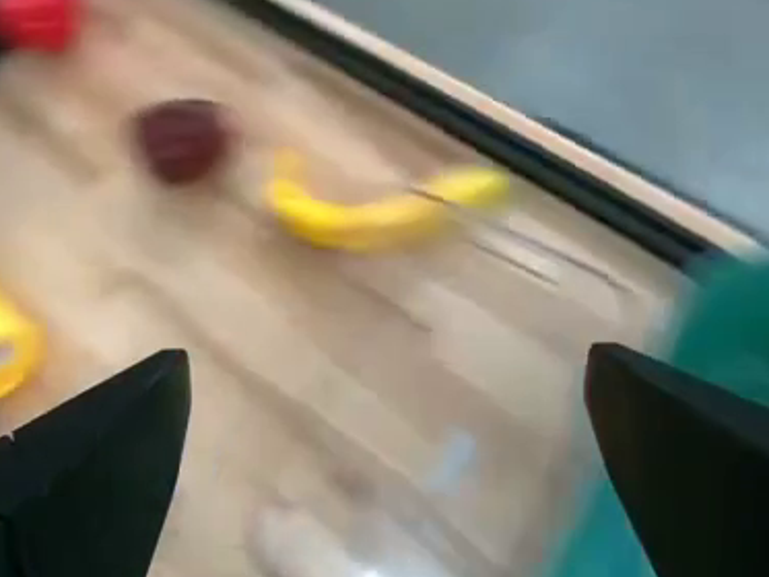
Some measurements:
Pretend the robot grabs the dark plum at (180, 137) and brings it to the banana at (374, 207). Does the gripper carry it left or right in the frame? right
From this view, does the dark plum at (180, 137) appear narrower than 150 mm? yes
